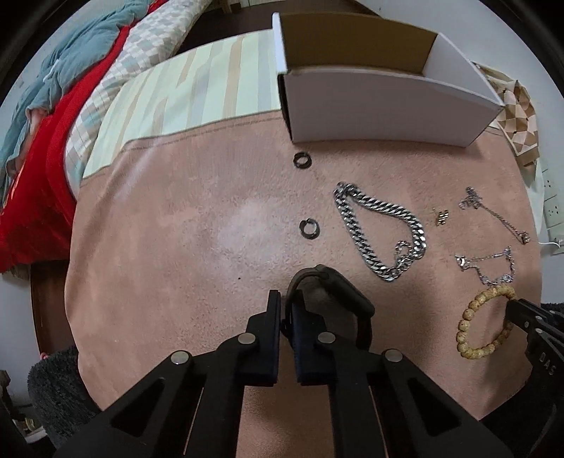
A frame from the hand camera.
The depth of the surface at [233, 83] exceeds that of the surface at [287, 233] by 1.5 in.
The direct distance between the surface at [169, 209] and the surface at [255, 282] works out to 3.7 in.
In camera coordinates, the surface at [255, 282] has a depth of 5.6 in.
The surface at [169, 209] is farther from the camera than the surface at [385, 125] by 1.1 in.
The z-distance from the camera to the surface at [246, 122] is 6.7 in.
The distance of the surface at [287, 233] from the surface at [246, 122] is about 4.3 in.
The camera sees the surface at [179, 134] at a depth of 7.0 in.
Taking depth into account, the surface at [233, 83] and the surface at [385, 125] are 6.4 in apart.
